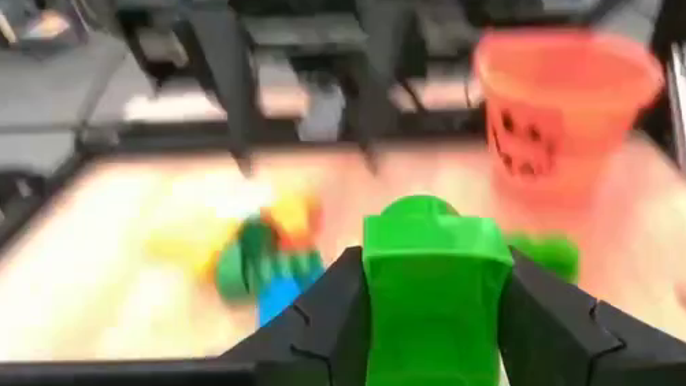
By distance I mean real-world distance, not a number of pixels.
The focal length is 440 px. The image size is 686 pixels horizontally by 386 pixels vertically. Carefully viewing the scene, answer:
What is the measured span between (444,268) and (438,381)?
0.087ft

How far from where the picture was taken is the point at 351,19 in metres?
0.227

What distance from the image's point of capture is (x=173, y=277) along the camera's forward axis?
1.399 feet

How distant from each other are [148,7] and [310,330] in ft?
0.688

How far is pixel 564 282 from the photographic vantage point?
79mm

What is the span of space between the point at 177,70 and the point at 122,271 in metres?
0.262

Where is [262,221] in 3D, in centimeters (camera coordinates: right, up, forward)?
(-7.6, -2.7, 43.6)

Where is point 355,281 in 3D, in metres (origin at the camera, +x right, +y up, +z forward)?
(0.003, -0.017, 0.085)

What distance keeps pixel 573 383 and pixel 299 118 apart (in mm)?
578

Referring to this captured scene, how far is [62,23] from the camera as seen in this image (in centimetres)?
385.8

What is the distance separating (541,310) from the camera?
0.071 metres

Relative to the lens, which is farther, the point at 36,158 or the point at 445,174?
the point at 36,158

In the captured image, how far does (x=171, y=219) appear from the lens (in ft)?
1.620

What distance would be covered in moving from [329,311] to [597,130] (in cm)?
36.7

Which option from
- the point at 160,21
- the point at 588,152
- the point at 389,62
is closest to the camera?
the point at 389,62

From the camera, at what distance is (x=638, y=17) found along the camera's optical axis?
44.6cm

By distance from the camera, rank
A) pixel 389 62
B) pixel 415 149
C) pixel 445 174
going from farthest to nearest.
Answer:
pixel 415 149, pixel 445 174, pixel 389 62

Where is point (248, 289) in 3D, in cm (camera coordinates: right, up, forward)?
(-7.9, -8.1, 38.5)

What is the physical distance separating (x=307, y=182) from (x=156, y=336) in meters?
0.224

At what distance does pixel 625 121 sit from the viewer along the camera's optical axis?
35.6 cm

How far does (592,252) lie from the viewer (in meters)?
0.383

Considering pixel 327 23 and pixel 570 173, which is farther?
pixel 570 173

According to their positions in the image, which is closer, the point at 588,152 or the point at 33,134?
the point at 588,152
